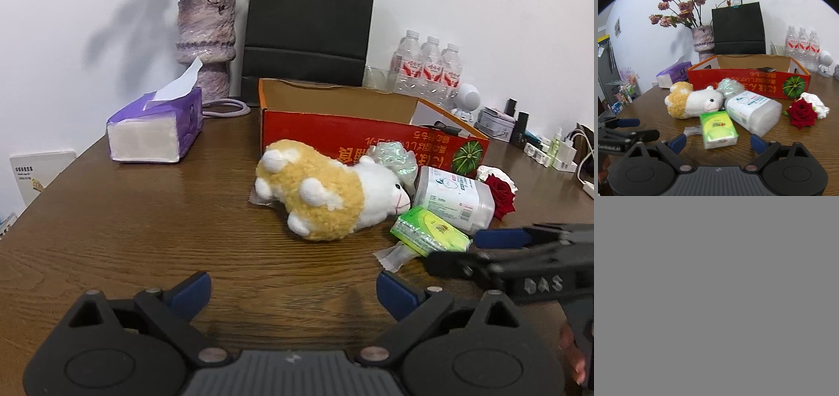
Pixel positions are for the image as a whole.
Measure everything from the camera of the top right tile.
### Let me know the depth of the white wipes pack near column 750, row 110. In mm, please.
161 mm

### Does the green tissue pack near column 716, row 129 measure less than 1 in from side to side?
nope

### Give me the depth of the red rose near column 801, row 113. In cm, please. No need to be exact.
15 cm

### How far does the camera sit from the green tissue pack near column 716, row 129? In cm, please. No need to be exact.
16 cm

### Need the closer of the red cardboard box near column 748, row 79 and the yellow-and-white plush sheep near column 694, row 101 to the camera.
the yellow-and-white plush sheep

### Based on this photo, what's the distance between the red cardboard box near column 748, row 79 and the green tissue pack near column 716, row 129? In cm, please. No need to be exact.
15 cm

